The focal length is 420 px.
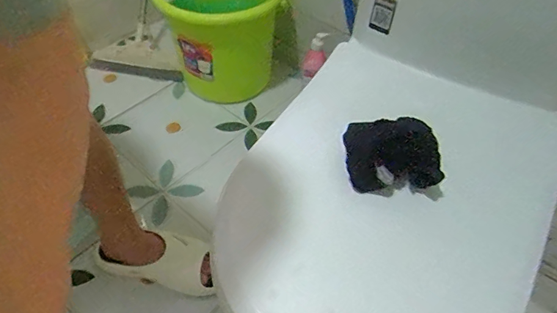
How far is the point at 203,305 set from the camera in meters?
0.816

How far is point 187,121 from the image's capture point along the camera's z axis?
1.202 m

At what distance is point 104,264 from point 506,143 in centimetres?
76.6

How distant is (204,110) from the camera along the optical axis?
1196 millimetres

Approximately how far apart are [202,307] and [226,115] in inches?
21.57

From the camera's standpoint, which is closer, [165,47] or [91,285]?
[91,285]

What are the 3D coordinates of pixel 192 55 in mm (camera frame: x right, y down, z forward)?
(-228, -268, 1106)

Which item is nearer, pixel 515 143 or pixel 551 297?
pixel 515 143

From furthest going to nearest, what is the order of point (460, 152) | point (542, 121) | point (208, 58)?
1. point (208, 58)
2. point (460, 152)
3. point (542, 121)

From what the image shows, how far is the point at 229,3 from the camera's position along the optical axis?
3.868 feet

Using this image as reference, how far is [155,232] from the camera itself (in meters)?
0.867

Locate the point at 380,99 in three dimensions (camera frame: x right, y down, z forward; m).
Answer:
(0.194, -0.108, 0.794)

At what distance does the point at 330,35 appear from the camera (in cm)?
104.5

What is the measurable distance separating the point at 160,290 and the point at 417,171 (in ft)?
1.945

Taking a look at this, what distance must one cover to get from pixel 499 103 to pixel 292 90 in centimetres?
67.9

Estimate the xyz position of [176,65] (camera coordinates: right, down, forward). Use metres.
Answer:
(-0.316, -0.281, 1.289)

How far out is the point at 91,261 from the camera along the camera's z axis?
834mm

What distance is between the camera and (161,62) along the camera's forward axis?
1305mm

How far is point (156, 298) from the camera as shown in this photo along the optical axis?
82.4cm

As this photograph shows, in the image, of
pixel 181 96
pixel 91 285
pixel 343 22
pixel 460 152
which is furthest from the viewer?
pixel 181 96

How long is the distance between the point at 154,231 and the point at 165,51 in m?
0.644

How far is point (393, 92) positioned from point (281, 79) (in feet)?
1.747

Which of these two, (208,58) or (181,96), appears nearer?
(208,58)
